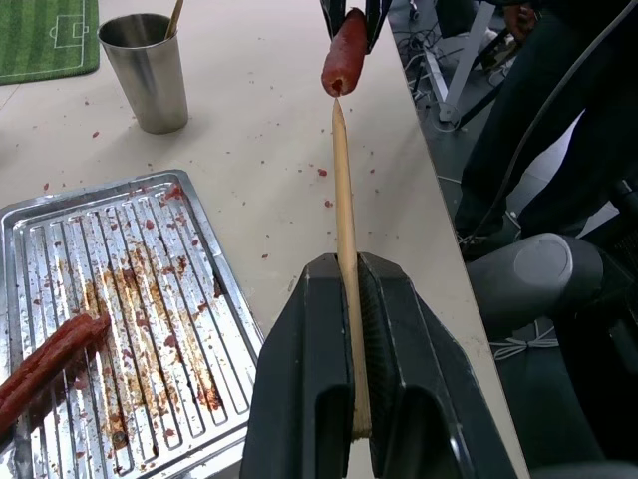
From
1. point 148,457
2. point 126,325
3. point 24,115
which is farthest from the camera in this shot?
point 24,115

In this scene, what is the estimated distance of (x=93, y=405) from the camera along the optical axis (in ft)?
0.673

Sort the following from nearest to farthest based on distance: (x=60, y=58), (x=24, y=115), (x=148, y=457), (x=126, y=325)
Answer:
(x=148, y=457) < (x=126, y=325) < (x=24, y=115) < (x=60, y=58)

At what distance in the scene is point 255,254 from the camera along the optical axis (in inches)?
10.71

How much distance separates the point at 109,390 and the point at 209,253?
3.97 inches

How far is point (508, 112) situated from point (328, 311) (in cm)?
94.6

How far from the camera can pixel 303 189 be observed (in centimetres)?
31.9

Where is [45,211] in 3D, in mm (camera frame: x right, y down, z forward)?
(-197, -23, 282)

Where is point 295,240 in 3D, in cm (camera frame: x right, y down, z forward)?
(-1.4, -0.1, 28.2)

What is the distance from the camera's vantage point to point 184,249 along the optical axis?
0.890 feet

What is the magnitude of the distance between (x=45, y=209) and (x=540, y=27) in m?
0.895

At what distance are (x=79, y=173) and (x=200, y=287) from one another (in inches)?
6.48

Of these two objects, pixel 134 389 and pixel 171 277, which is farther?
pixel 171 277

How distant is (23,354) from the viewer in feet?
0.725

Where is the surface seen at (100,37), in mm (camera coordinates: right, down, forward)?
(-171, -163, 307)

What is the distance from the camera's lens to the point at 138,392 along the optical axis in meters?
0.210

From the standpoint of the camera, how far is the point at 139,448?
193 millimetres

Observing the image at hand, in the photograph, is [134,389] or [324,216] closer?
[134,389]

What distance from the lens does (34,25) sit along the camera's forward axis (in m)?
0.464

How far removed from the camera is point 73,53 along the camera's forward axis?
0.436 metres

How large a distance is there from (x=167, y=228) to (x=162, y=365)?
4.14 inches

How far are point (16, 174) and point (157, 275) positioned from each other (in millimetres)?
171
